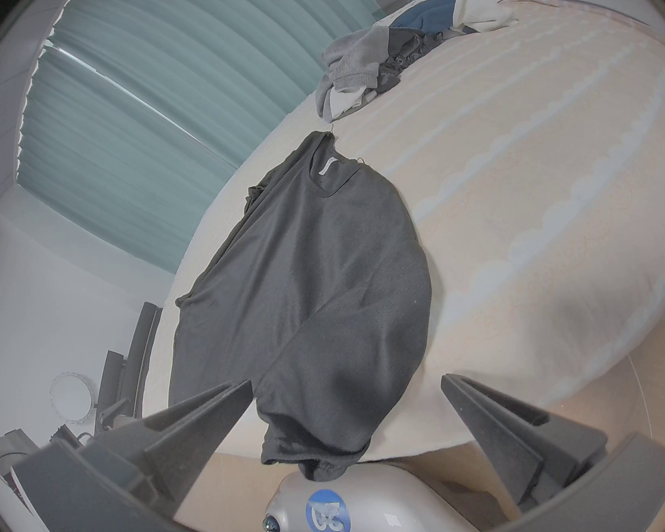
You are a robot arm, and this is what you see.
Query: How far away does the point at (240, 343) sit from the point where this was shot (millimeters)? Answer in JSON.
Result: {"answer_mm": 237}
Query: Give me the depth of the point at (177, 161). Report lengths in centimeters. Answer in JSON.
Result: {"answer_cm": 139.5}
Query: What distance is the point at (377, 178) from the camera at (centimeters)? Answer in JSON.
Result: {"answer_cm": 19.9}
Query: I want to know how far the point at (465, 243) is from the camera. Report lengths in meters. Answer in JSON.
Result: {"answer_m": 0.115}
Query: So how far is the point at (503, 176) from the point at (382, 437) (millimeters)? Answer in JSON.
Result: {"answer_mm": 190}
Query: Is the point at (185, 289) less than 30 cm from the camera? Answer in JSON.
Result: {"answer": false}
